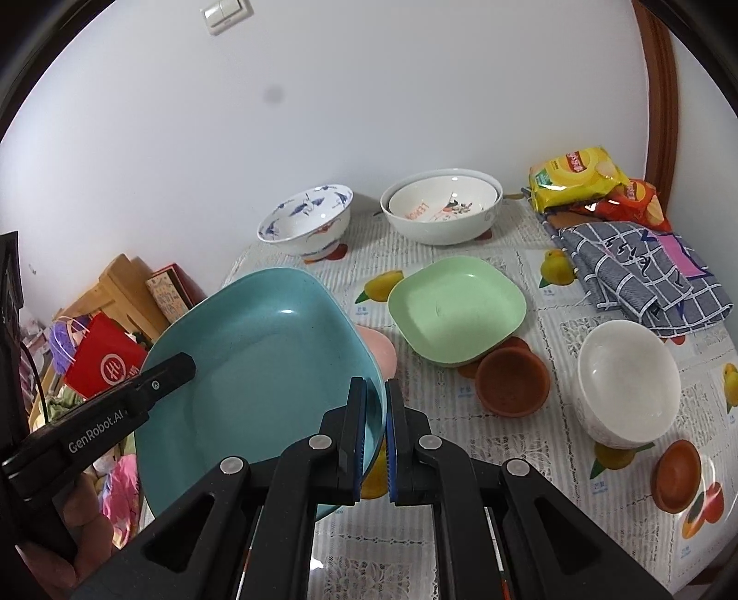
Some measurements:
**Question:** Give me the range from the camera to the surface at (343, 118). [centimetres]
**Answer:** The camera sees the surface at (343, 118) at a depth of 41.9cm.

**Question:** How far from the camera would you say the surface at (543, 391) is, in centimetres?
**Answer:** In this image, the depth of the surface at (543, 391) is roughly 21.5cm.

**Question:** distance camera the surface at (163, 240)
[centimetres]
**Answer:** Seen from the camera, the surface at (163, 240) lies at a depth of 62.4cm.

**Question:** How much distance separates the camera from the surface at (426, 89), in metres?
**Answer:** From where the picture was taken, the surface at (426, 89) is about 0.366m away.

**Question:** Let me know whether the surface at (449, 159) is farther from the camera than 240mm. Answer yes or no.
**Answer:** yes

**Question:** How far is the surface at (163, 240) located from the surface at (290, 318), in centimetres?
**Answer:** The distance from the surface at (163, 240) to the surface at (290, 318) is 74.4cm.

